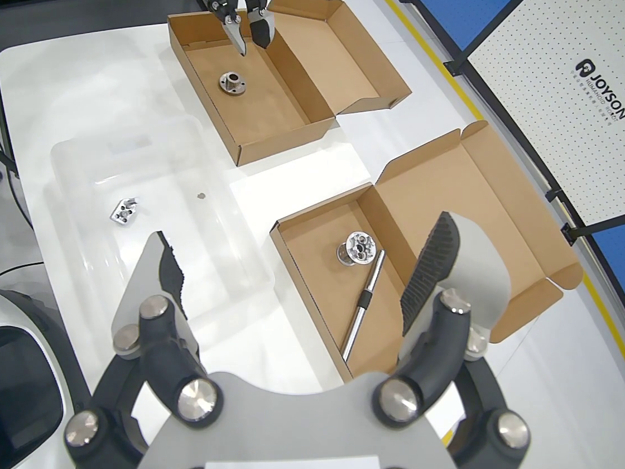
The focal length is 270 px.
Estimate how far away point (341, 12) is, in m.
0.65
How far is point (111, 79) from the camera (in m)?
0.48
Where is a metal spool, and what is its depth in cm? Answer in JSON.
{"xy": [355, 249], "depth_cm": 45.3}
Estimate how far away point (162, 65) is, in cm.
52.0
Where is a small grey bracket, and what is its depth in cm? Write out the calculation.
Pixel: (124, 211)
Opposite edges: (117, 223), (133, 197)
Span in pixels = sqrt((133 - 117)^2 + (223 - 197)^2) = 31 px
True span ≈ 4.4 cm
Distance from the camera = focal length * true span / span in pixels = 270 * 4.4 / 31 = 38.3 cm
